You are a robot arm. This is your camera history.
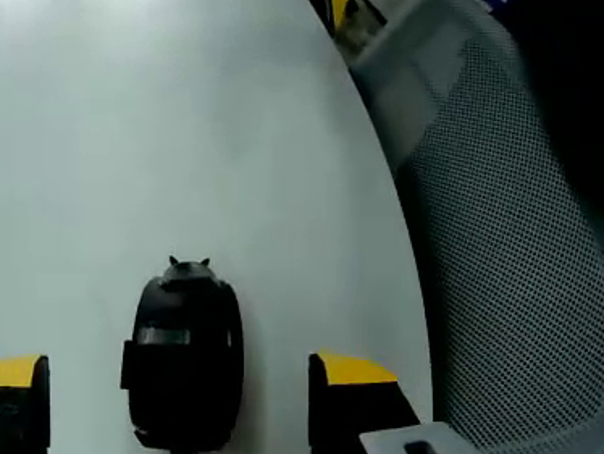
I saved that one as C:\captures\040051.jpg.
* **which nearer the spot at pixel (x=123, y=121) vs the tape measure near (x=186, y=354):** The tape measure near (x=186, y=354)
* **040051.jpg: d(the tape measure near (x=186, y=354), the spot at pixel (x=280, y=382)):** 0.103 m
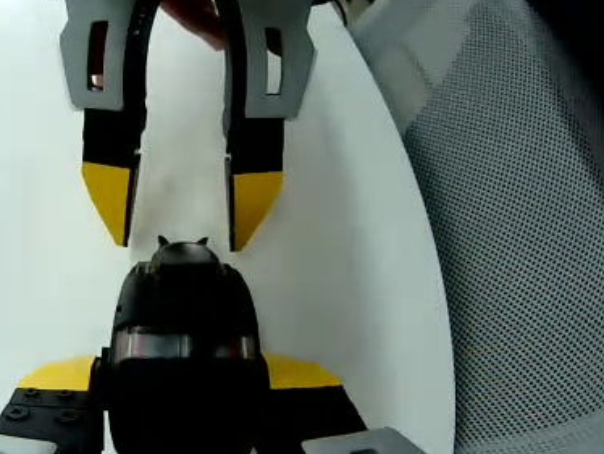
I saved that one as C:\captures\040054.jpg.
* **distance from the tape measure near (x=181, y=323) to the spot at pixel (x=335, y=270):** 0.128 m
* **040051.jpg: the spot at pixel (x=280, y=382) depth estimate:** 0.198 m
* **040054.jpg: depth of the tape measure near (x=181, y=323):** 0.087 m
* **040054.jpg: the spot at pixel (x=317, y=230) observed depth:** 0.210 m
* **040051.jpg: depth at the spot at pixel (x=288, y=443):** 0.182 m
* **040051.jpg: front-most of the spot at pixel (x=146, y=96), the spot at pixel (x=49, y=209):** The spot at pixel (x=49, y=209)
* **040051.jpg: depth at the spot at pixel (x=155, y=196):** 0.225 m
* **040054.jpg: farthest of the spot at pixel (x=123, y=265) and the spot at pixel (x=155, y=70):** The spot at pixel (x=155, y=70)
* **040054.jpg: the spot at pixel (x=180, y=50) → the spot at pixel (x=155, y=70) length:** 0.032 m
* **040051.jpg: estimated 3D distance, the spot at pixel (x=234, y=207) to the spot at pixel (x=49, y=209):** 0.137 m
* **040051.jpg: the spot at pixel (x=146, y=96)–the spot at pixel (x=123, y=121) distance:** 0.037 m
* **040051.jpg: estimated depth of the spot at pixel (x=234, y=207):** 0.241 m
